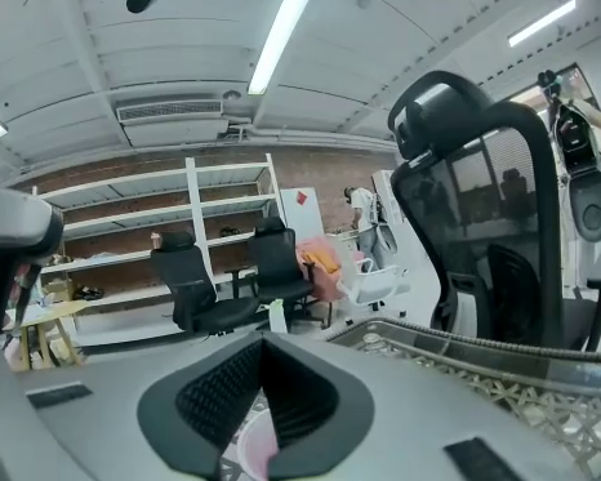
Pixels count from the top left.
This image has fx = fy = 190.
[INFO] lens-to-point at (311, 290) distance: 1.50m
[INFO] range to the point at (357, 92): 2.42m
[INFO] the point at (197, 230) observed depth: 1.71m
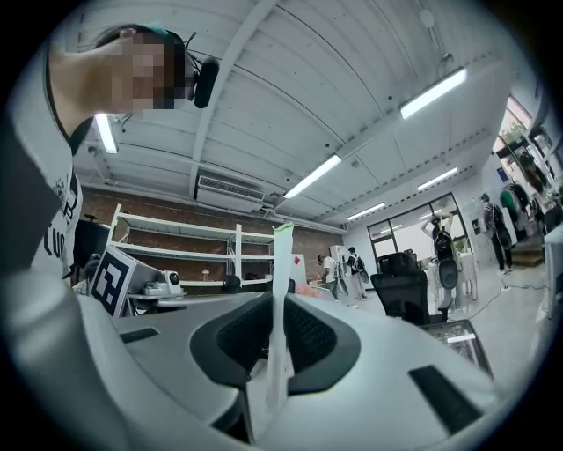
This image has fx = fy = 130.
[INFO] lens-to-point at (223, 275) distance: 2.19m
[INFO] range to the point at (282, 100): 1.13m
[INFO] the point at (336, 277) observed depth: 2.58m
